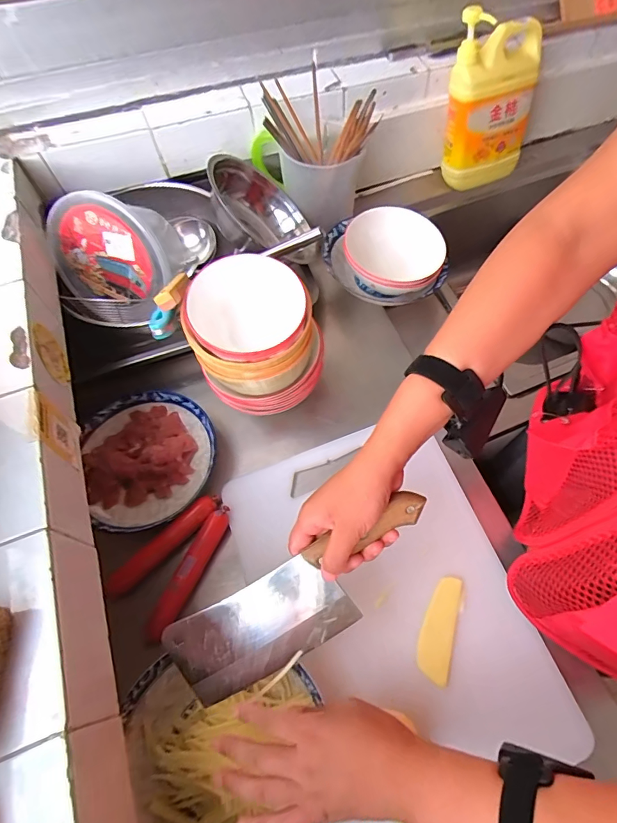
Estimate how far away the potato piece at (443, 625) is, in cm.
49.5
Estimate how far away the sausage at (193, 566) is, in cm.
51.5
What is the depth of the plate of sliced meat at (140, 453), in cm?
57.2
